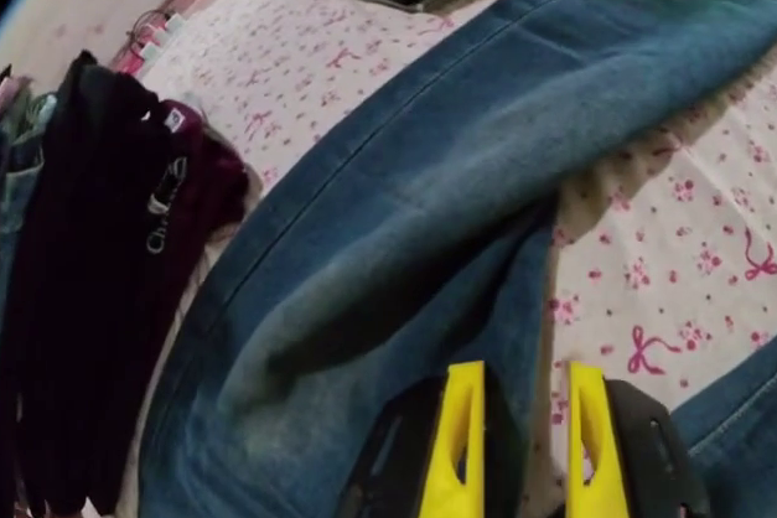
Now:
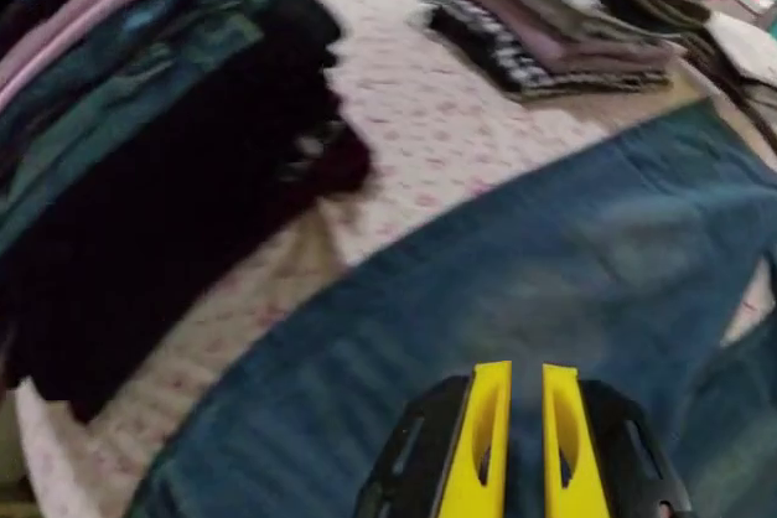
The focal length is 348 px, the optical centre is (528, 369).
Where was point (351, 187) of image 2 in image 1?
[236, 216]
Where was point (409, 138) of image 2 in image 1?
[293, 120]
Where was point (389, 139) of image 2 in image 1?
[271, 133]
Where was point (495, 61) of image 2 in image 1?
out of view
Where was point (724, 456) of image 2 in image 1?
out of view
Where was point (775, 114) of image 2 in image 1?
out of view
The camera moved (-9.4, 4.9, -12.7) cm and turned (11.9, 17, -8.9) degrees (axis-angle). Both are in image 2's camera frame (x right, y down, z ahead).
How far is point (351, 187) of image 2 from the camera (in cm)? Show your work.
Match in image 1: (236, 216)
Lens distortion: too large to triangulate
Depth by eye ≈ 27.3 cm
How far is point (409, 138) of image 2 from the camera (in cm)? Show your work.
Match in image 1: (293, 120)
Lens distortion: too large to triangulate
Depth by eye ≈ 30.9 cm
